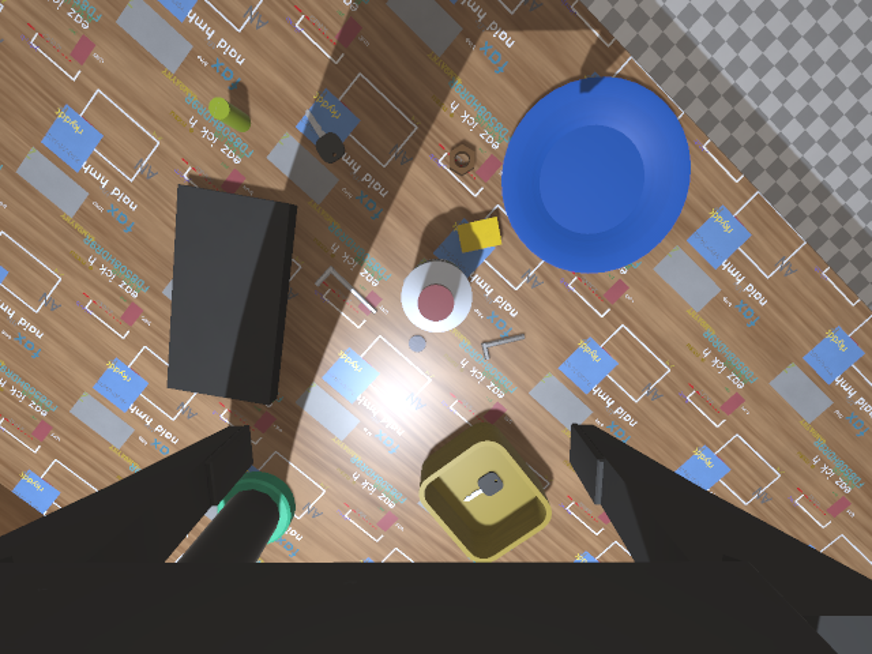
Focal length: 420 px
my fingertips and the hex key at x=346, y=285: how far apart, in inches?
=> I estimate 14.1 inches.
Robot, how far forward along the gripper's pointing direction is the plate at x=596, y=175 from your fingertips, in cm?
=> Looks like 34.3 centimeters.
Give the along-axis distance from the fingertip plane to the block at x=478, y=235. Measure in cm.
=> The block at x=478, y=235: 32.8 centimeters.
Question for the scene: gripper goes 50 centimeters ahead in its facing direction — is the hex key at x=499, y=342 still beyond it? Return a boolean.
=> False
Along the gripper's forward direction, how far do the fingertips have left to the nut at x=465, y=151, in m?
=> Approximately 0.336 meters.
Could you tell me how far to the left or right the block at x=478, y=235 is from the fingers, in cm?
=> That's 5.0 centimeters right.
